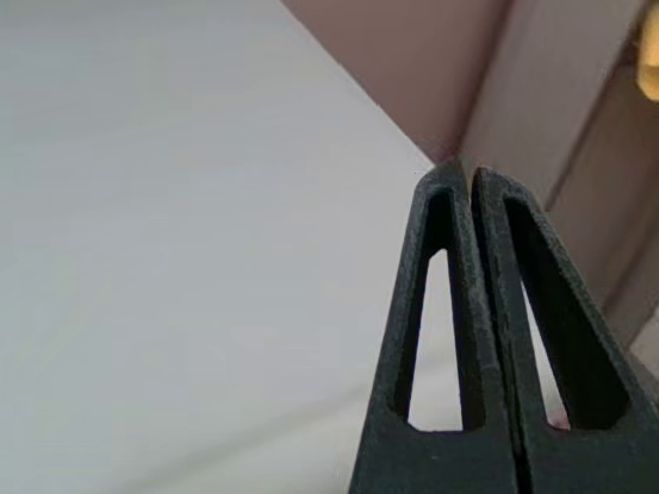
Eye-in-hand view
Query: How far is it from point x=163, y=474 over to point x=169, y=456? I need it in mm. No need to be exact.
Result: Roughly 8 mm.
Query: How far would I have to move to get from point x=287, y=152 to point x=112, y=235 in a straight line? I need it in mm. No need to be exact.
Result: Roughly 116 mm.
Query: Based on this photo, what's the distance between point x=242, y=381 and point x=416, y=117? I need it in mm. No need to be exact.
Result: Roughly 669 mm.
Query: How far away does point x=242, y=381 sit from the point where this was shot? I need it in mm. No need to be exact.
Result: Roughly 347 mm.
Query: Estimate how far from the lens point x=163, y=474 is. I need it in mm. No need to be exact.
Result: Roughly 311 mm.
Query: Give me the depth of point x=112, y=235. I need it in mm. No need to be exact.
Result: Roughly 392 mm.
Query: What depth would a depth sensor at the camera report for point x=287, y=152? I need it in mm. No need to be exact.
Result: Roughly 457 mm.
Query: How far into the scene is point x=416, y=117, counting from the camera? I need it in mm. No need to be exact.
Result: Roughly 959 mm.
